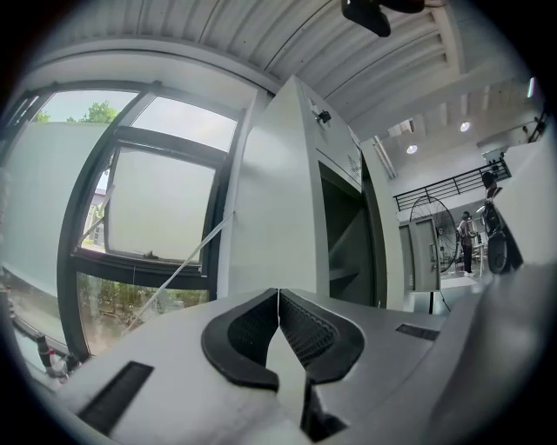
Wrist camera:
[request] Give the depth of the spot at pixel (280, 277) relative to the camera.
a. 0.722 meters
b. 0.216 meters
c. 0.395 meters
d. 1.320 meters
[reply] b. 0.216 meters
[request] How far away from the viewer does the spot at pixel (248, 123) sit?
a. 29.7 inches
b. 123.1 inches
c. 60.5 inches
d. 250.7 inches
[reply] a. 29.7 inches
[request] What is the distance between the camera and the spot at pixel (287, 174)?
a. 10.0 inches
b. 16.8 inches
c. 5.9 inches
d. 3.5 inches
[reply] a. 10.0 inches
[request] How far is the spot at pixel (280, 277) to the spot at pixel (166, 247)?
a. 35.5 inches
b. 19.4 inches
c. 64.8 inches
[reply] a. 35.5 inches
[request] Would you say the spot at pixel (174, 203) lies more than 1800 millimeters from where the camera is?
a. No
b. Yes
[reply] a. No
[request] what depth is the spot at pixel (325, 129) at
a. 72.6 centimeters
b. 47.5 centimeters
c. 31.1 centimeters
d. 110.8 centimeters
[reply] c. 31.1 centimeters
